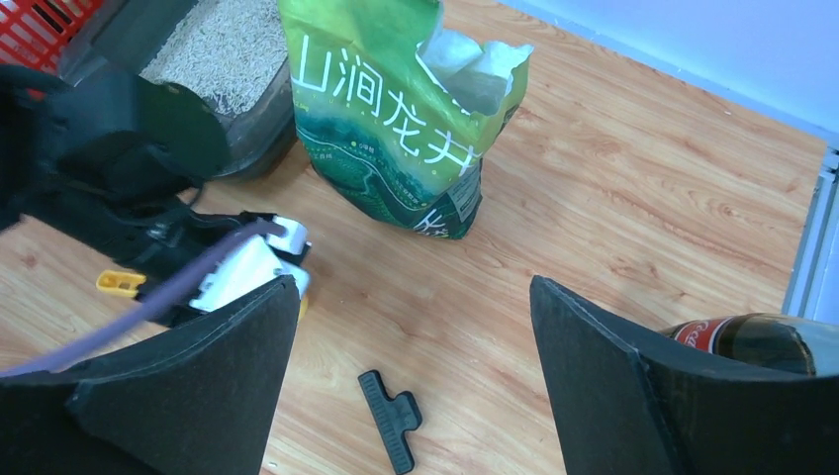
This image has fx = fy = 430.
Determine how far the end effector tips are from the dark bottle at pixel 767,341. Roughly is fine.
Approx. 10 inches.

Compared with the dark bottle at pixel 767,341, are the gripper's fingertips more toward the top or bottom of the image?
Top.

